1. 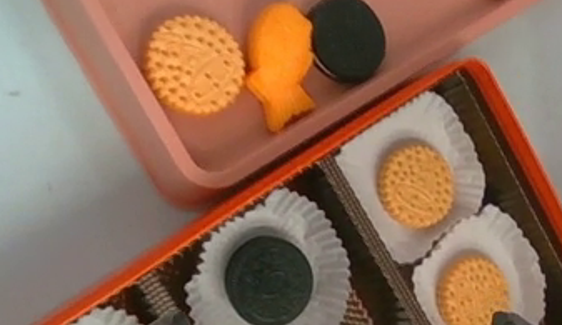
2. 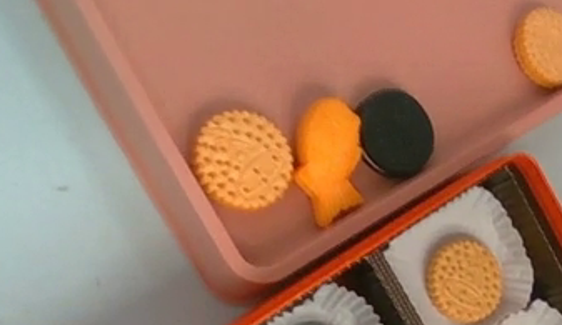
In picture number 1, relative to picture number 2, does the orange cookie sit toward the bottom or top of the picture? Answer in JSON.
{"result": "top"}

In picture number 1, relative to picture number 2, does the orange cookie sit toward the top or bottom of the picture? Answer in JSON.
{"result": "top"}

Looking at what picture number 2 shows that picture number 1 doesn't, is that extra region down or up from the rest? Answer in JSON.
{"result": "up"}

